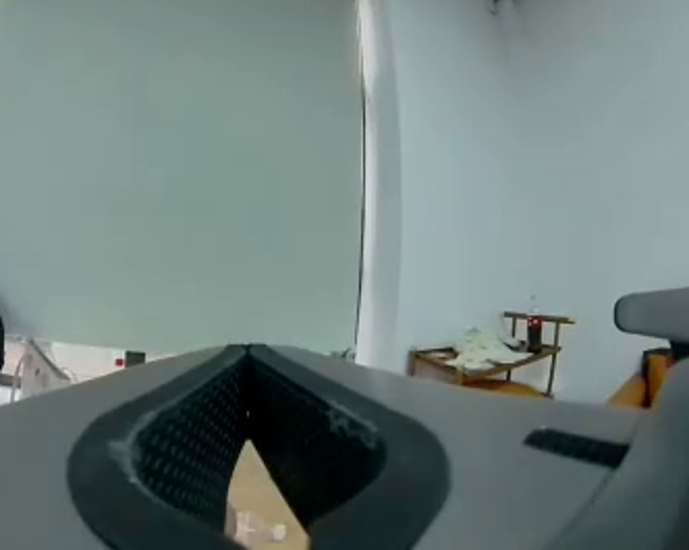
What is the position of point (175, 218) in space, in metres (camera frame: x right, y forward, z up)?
(-0.579, 0.967, 0.180)

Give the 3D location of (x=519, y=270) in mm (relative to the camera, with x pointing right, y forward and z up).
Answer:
(938, 1715, -7)

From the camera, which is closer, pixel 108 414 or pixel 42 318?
pixel 108 414

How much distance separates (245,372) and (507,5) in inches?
101.58

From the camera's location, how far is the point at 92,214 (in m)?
0.81

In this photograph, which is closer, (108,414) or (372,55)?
(108,414)

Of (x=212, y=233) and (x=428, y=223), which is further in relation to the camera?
(x=428, y=223)

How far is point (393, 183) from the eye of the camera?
4.147 ft

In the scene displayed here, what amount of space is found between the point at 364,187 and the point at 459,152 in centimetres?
48.5

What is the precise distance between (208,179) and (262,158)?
232 mm

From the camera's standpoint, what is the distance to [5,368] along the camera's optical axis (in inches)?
27.57

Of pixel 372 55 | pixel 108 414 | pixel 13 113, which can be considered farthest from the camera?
pixel 372 55

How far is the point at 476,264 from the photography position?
1.50m

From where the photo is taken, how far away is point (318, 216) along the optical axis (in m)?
1.27

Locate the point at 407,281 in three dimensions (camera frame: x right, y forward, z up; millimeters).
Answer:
(242, 1265, -26)

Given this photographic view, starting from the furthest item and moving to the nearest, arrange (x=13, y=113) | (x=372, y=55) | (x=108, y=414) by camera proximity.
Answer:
(x=372, y=55) > (x=13, y=113) > (x=108, y=414)

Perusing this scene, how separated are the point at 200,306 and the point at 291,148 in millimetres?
712

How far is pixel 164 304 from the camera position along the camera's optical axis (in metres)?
0.98

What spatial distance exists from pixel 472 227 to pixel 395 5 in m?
1.11

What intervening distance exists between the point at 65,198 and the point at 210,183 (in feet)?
1.73

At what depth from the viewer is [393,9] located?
1.20 m

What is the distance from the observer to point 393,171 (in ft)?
4.14

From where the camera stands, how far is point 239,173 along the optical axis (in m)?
1.07
